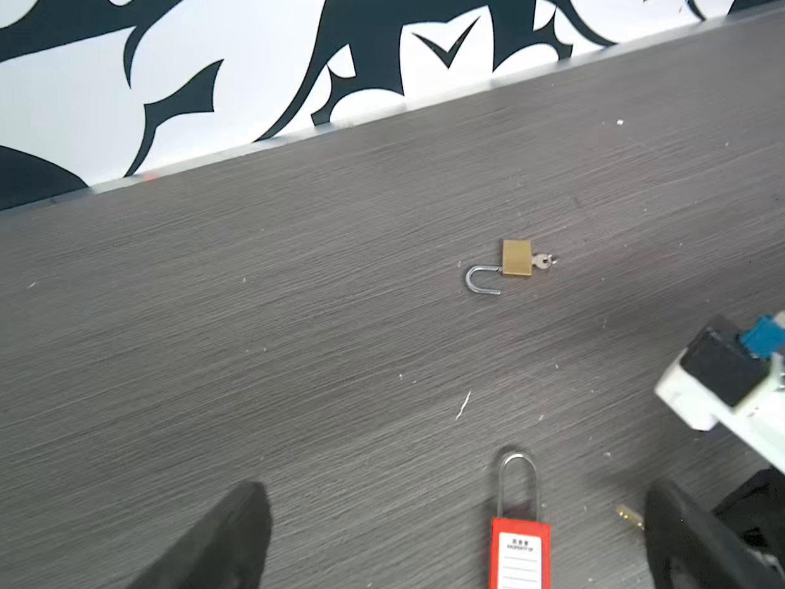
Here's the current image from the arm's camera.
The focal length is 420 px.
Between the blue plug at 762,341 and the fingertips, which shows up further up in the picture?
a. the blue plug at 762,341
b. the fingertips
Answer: a
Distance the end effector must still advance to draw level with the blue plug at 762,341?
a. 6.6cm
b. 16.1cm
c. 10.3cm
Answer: c
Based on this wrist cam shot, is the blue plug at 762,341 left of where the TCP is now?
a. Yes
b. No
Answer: b
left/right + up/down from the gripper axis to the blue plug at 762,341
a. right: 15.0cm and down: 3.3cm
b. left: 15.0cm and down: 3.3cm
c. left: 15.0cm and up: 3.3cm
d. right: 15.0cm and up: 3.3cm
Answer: a
